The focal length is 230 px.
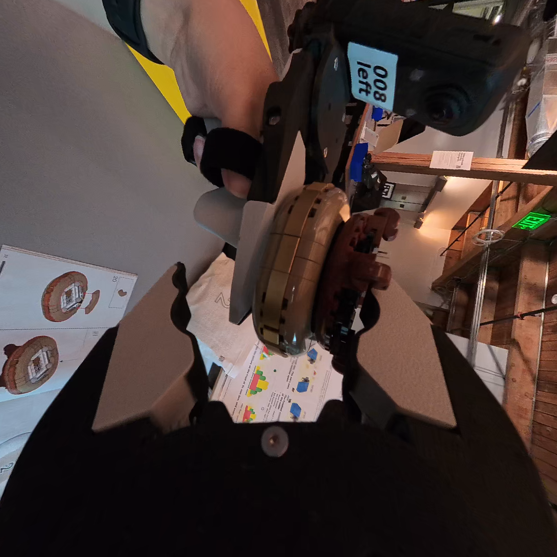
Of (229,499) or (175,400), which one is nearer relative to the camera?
(229,499)

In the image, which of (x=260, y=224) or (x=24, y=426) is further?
(x=24, y=426)

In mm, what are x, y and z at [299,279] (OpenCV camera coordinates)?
(9, 0, 98)

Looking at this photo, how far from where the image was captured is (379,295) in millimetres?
100

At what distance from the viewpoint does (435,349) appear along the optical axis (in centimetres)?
7.5

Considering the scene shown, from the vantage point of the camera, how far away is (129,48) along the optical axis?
1.086 feet

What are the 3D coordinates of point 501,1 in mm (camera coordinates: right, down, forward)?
(4064, -5041, 4254)

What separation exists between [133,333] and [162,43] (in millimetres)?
184

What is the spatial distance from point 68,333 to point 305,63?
441mm

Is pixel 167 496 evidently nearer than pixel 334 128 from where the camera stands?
Yes

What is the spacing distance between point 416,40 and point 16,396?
0.522 metres

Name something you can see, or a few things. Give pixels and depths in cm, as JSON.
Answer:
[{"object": "grey table", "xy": [75, 150], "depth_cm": 30.4}, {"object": "model", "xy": [301, 271], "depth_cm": 9.8}, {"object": "open instruction booklet", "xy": [60, 301], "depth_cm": 32.9}]

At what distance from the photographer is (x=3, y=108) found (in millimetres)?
242

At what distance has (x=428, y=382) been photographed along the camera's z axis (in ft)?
0.216

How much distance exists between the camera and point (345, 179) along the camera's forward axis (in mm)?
2144

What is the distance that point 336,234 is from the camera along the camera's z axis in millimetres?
111

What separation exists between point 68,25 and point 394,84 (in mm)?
386

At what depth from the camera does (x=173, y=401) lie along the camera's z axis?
0.064 m
